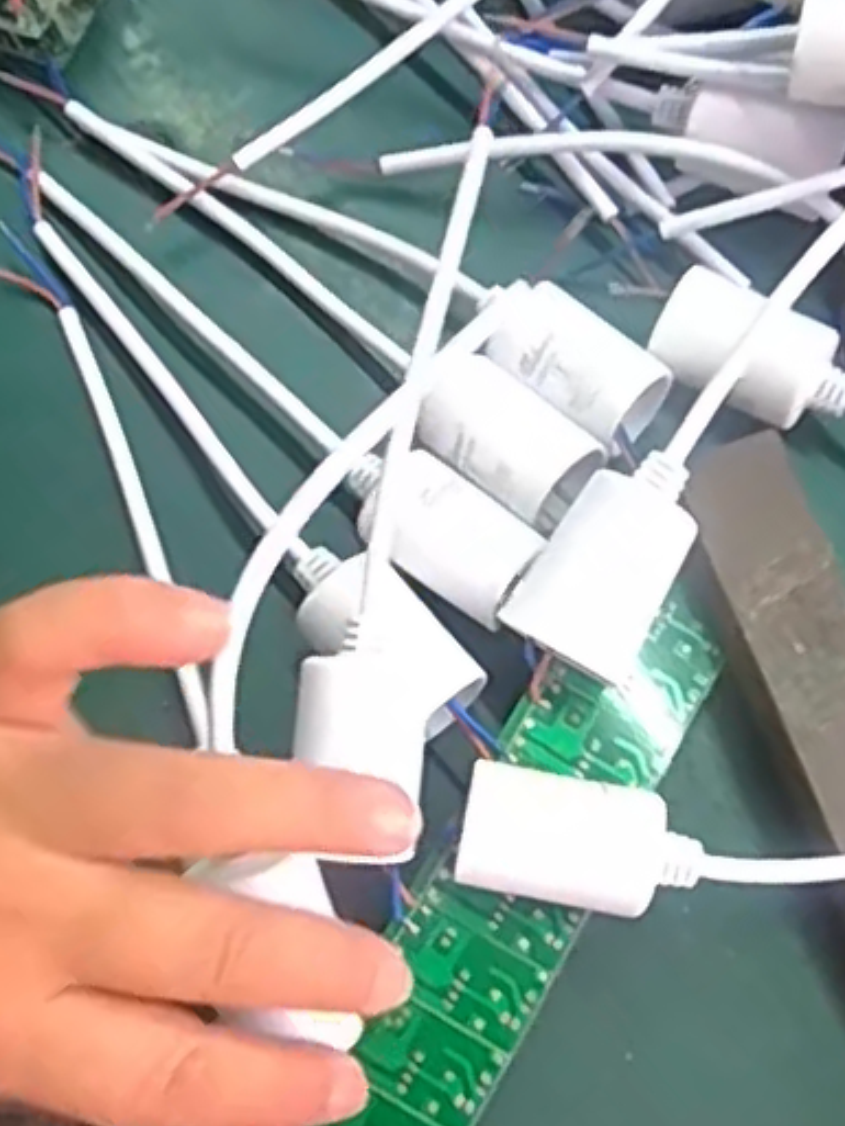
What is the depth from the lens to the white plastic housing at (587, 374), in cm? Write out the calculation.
Edge pixels: (493, 292), (657, 415)
Real size across the view ~ 5.4 cm
Size in the image = sqrt((657 - 493)**2 + (415 - 292)**2) = 205 px
Focal length ~ 1220 px
Distance = focal length * real size / size in the image = 1220 * 5.4 / 205 = 32.1 cm
